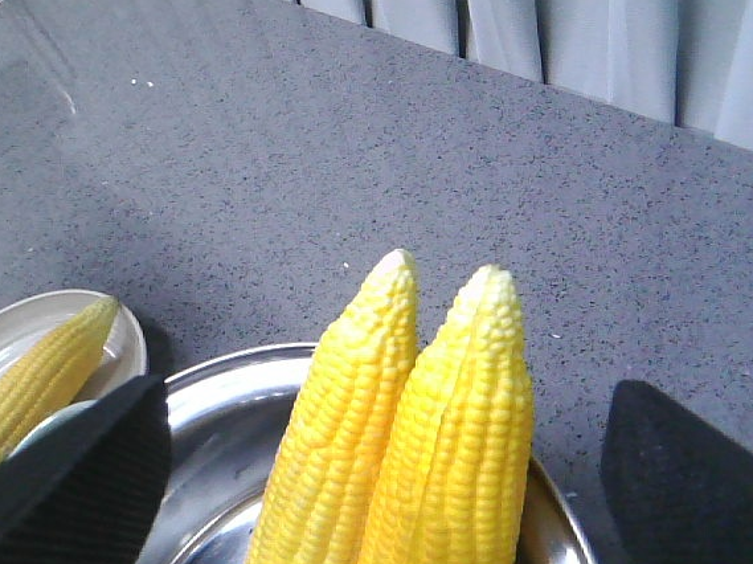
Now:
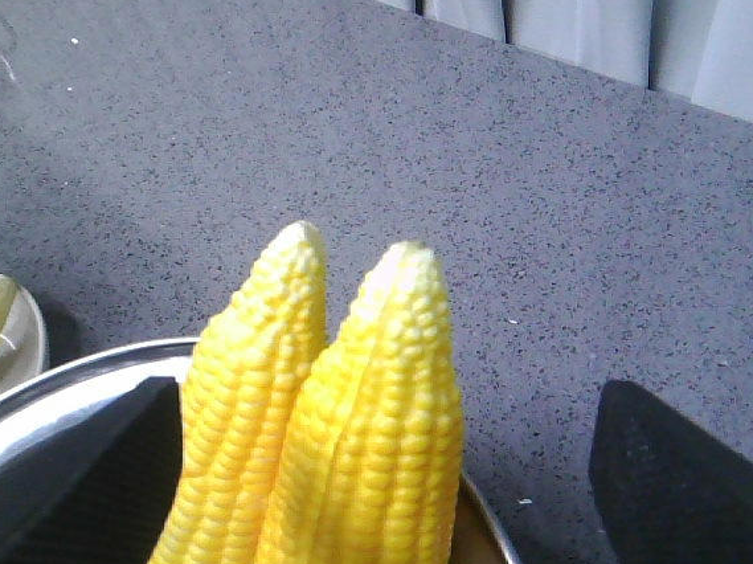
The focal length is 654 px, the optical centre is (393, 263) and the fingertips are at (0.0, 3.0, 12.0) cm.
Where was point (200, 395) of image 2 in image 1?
[325, 383]
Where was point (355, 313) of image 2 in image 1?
[452, 318]
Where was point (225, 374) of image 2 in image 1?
[345, 366]
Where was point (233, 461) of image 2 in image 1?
[351, 435]
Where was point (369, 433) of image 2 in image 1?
[466, 407]
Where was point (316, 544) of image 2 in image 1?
[426, 493]
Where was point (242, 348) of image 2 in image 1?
[358, 347]
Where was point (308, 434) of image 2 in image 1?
[419, 408]
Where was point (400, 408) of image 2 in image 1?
[489, 389]
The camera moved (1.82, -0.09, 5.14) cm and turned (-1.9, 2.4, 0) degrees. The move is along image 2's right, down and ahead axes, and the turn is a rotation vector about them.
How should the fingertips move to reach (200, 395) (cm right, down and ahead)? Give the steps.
In image 1: (325, 383)
Lens distortion: small
Without the rotation = (325, 383) rotated by (1.9, -2.4, 0) degrees = (298, 361)
Parallax in x = 298 - 200 = 98 px
Pixels from centre = 298 - 393 = -95 px
Depth = (focal length × move right - pixels from centre × move ahead) / parallax = (654 × 1.82 - (-95) × 5.14) / 98 = (1190.28 - (-488.3)) / 98 = 1678.58 / 98 = 17.1 cm
Right of the camera = (x - centre x) × depth / focal length = (200 - 393) × 17.1 / 654 = -5.0 cm
Down from the camera = (y - centre y) × depth / focal length = (395 - 263) × 17.1 / 654 = 3.5 cm
Offset = (right, down, depth) - fingertips = (-5.0, 3.5, 17.1) - (0.0, 3.0, 12.0) = (-5.0, 0.5, 5.1) cm
If I closed now, would that point be between the fingertips? no
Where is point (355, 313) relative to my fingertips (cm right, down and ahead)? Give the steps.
In image 1: (452, 318)
Lens distortion: small
Without the rotation = (452, 318) rotated by (1.9, -2.4, 0) degrees = (424, 296)
Parallax in x = 424 - 355 = 69 px
Pixels from centre = 424 - 393 = 31 px
Depth = (focal length × move right - pixels from centre × move ahead) / parallax = (654 × 1.82 - 31 × 5.14) / 69 = (1190.28 - 159.34) / 69 = 1030.94 / 69 = 14.9 cm
Right of the camera = (x - centre x) × depth / focal length = (355 - 393) × 14.9 / 654 = -0.9 cm
Down from the camera = (y - centre y) × depth / focal length = (313 - 263) × 14.9 / 654 = 1.1 cm
Offset = (right, down, depth) - fingertips = (-0.9, 1.1, 14.9) - (0.0, 3.0, 12.0) = (-0.9, -1.9, 2.9) cm
If I closed now, would that point be between the fingertips? no
